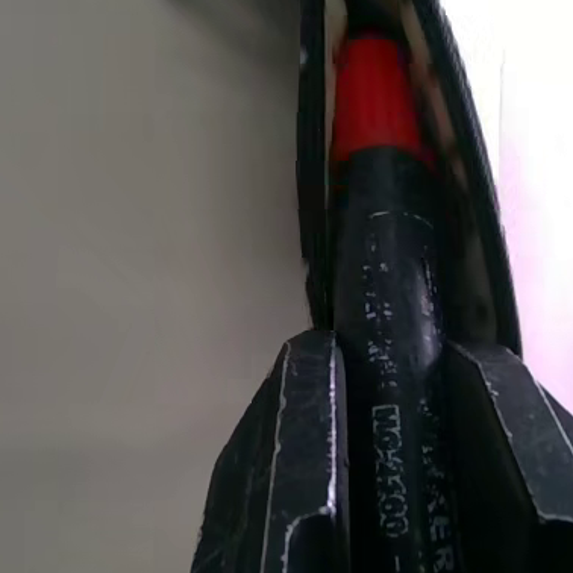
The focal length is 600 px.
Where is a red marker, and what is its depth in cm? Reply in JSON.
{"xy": [373, 115], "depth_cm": 10.5}
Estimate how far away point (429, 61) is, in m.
0.103
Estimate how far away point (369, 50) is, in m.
0.110
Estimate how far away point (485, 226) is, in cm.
10.2
